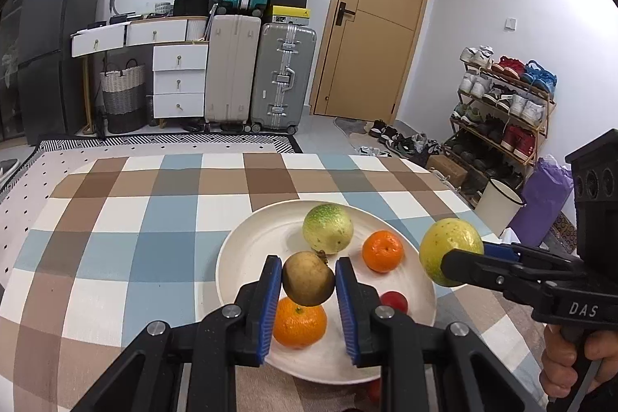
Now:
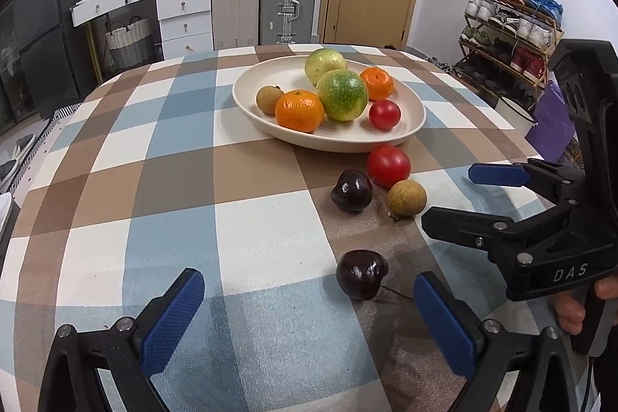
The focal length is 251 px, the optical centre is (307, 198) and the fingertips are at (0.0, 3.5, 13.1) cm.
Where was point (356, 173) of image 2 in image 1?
out of view
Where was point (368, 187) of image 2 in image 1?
out of view
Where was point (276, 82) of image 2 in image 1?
[267, 239]
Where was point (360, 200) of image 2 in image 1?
out of view
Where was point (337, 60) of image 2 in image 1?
[344, 228]
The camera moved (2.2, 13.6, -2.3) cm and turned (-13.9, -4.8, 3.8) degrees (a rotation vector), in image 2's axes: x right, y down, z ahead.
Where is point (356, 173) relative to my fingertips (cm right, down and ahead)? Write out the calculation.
Same point in image 1: out of view, so can't triangulate
Depth ≈ 18.1 cm
Right of the camera = (x - centre x) × depth / focal length = (356 - 307) × 18.1 / 251 = 3.5 cm
Down from the camera = (y - centre y) × depth / focal length = (173 - 198) × 18.1 / 251 = -1.8 cm
Offset = (right, down, depth) - fingertips = (3.5, -1.8, 18.1) - (0.0, 3.5, 13.1) = (3.5, -5.3, 5.0) cm
Between the fingers? no
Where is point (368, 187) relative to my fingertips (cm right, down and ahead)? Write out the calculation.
Same point in image 1: out of view, so can't triangulate
Depth ≈ 17.8 cm
Right of the camera = (x - centre x) × depth / focal length = (368 - 307) × 17.8 / 251 = 4.3 cm
Down from the camera = (y - centre y) × depth / focal length = (187 - 198) × 17.8 / 251 = -0.8 cm
Offset = (right, down, depth) - fingertips = (4.3, -0.8, 17.8) - (0.0, 3.5, 13.1) = (4.3, -4.3, 4.7) cm
Between the fingers? no
